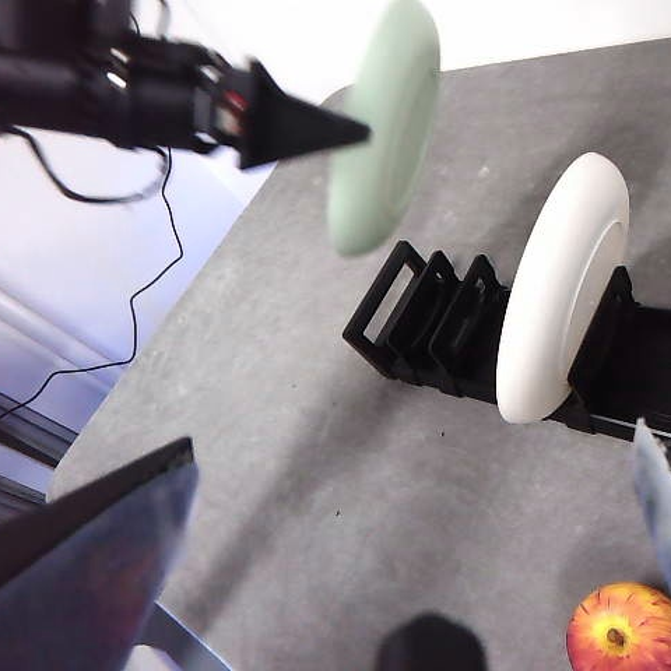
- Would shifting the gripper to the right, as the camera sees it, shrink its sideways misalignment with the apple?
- Yes.
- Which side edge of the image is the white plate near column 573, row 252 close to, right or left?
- Right.
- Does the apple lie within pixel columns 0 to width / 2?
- No.
